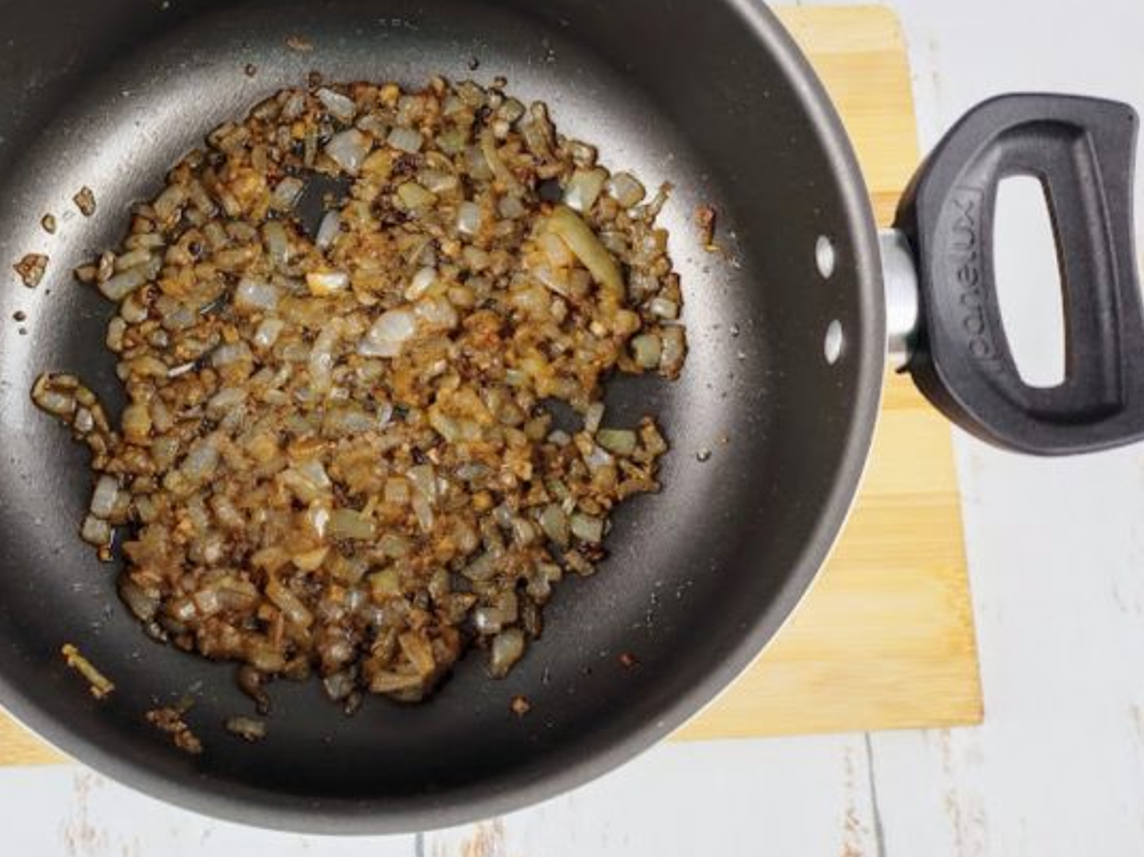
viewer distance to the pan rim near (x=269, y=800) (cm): 47
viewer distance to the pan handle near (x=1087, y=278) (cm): 50
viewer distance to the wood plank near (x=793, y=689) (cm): 55
